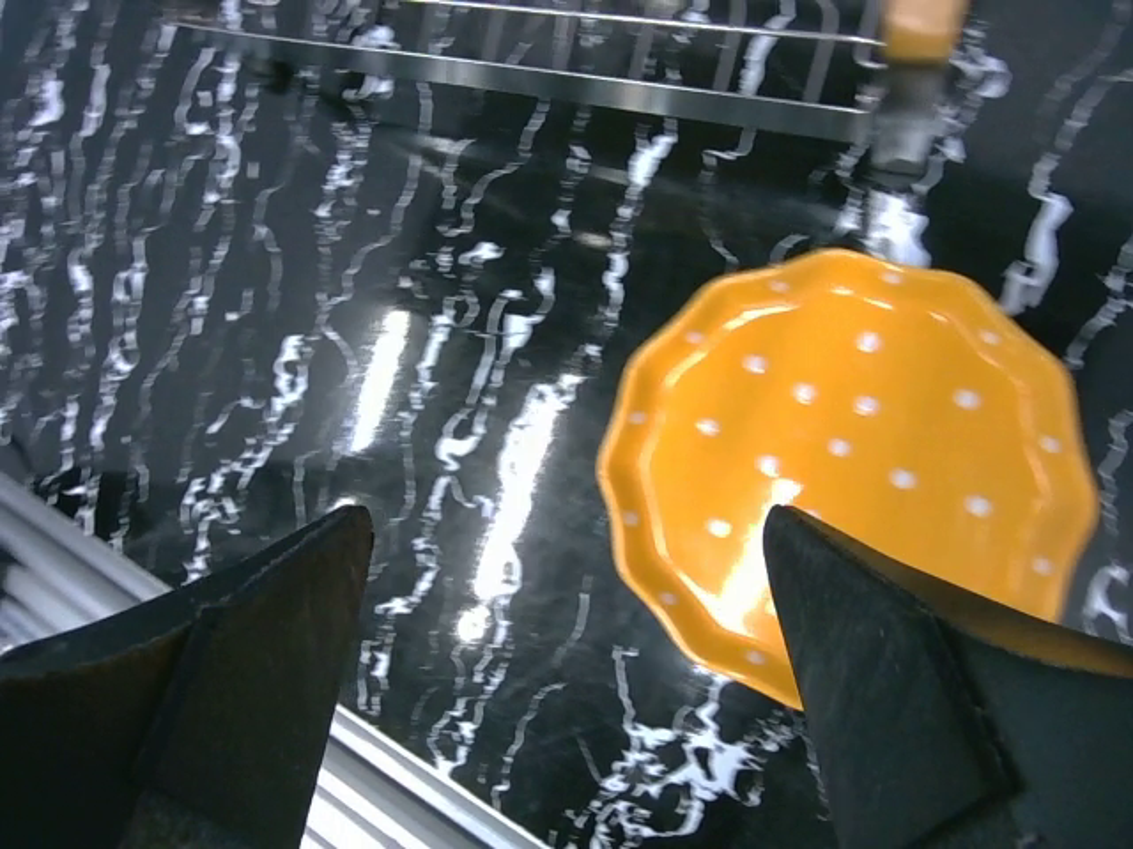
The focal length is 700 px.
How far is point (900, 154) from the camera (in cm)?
29.4
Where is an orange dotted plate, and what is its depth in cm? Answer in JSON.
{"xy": [859, 390], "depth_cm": 30.0}
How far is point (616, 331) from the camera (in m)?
0.354
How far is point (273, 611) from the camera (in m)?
0.102
